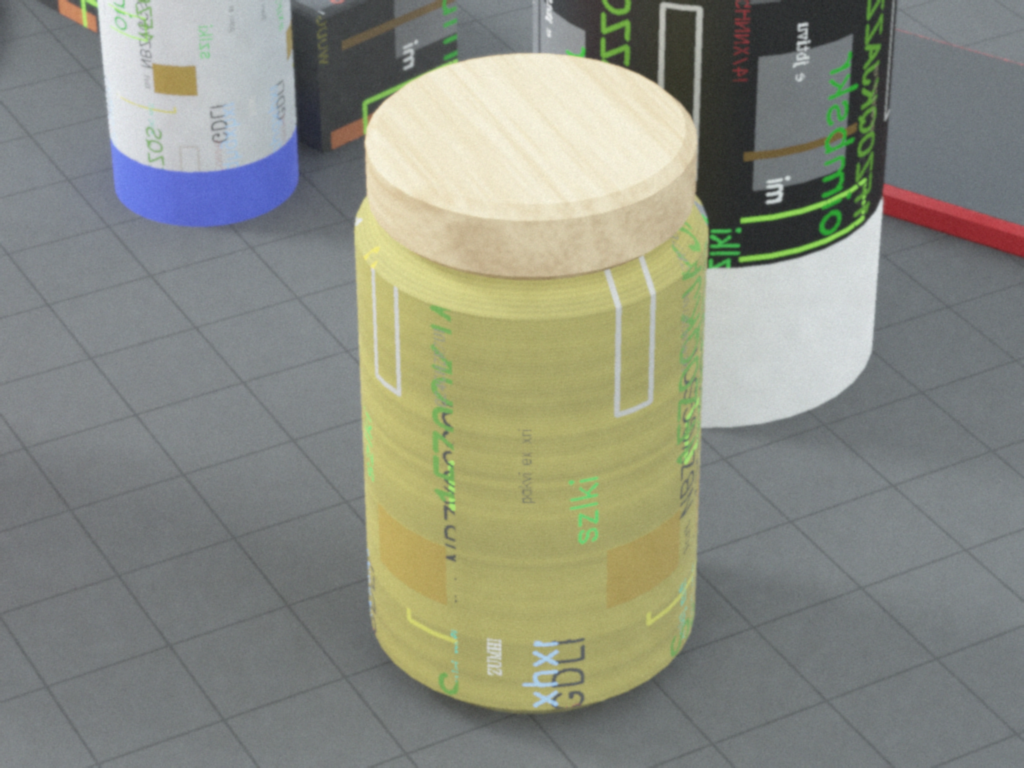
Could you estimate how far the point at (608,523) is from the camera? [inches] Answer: It's roughly 21.1 inches from the lens.
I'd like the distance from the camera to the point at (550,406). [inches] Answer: About 20.4 inches from the camera.
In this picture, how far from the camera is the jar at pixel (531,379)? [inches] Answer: Maybe 20.3 inches.
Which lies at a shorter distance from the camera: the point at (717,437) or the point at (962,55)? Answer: The point at (717,437), I think.
